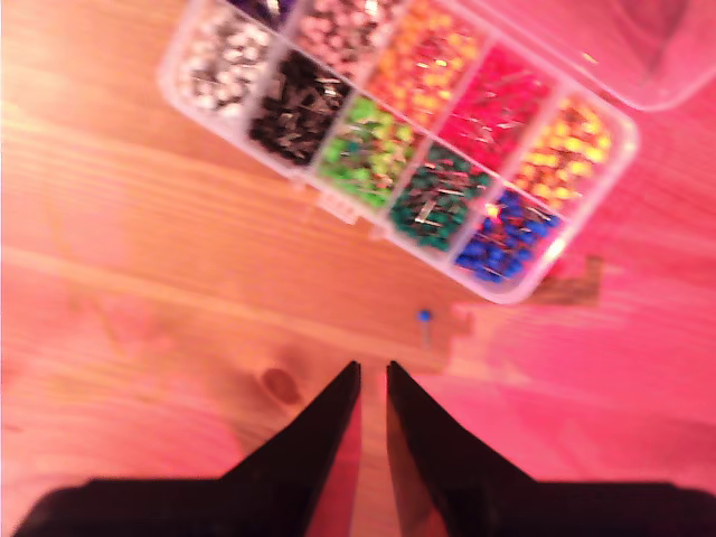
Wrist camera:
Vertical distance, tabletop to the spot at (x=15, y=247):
0.0 centimetres.
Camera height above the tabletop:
16.7 centimetres.
